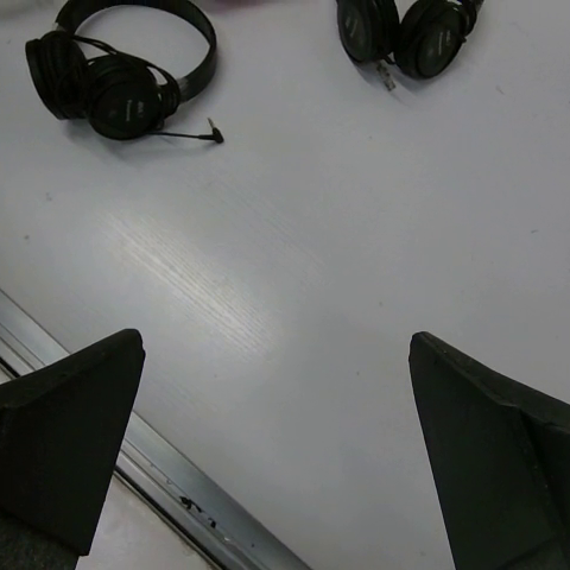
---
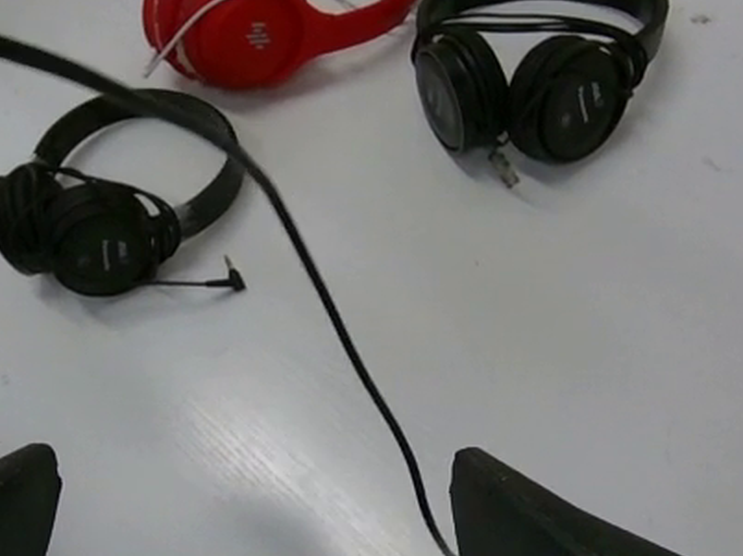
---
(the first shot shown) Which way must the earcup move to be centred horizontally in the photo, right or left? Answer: right
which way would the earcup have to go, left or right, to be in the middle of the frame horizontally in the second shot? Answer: left
